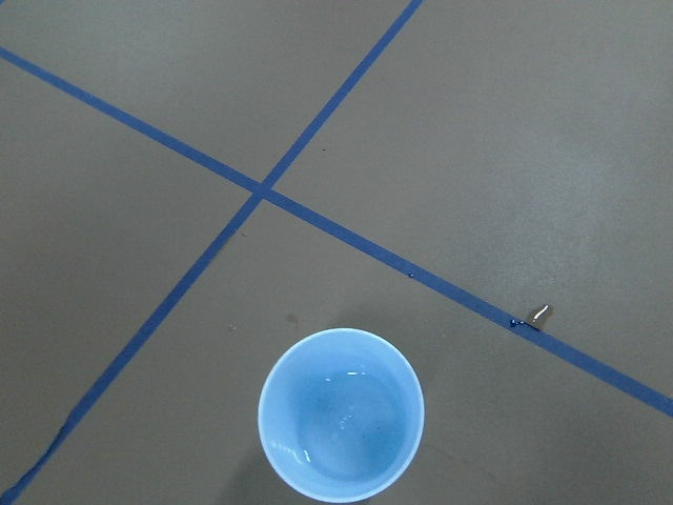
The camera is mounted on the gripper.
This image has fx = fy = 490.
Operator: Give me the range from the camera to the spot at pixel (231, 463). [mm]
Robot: about 296 millimeters
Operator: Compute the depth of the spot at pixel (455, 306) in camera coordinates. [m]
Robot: about 0.326 meters
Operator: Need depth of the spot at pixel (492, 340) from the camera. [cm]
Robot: about 31.4 centimeters
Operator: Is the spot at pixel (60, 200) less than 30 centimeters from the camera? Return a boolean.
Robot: false
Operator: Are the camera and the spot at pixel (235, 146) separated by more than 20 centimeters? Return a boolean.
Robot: true
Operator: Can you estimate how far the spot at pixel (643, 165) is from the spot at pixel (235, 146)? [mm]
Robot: about 315 millimeters
